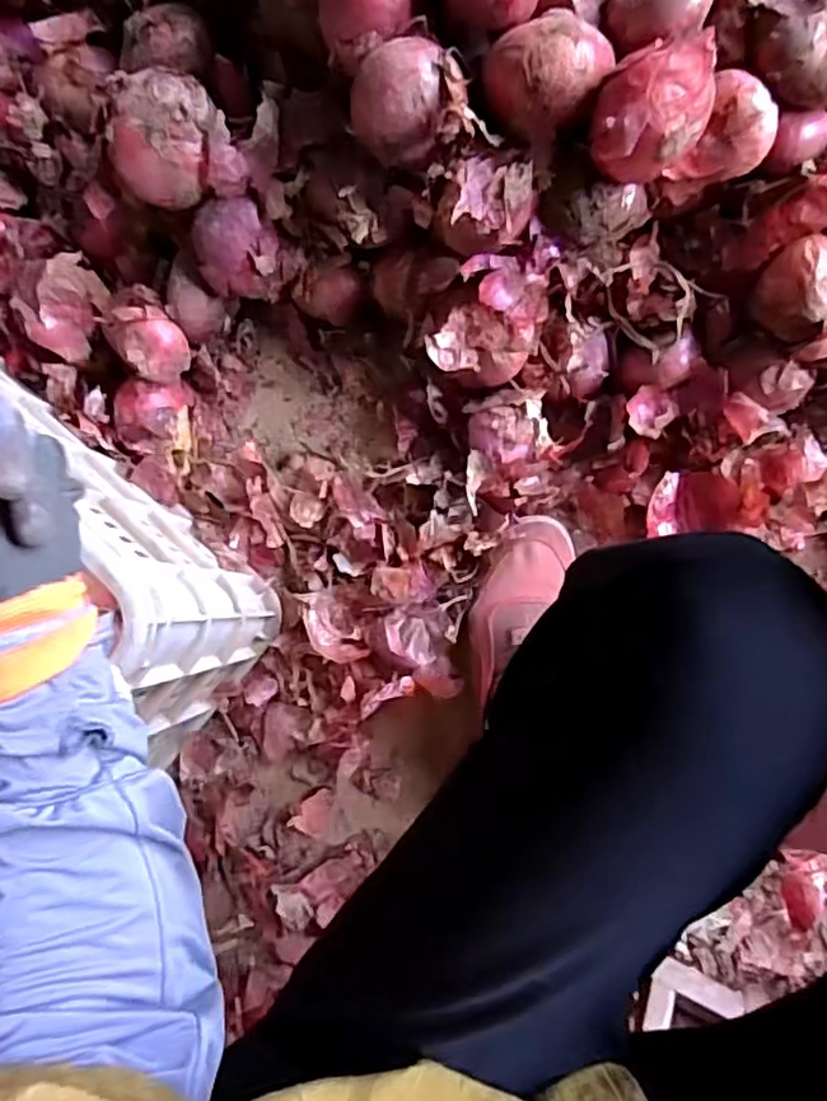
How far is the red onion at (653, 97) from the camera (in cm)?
51.4
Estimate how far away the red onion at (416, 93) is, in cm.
53.8
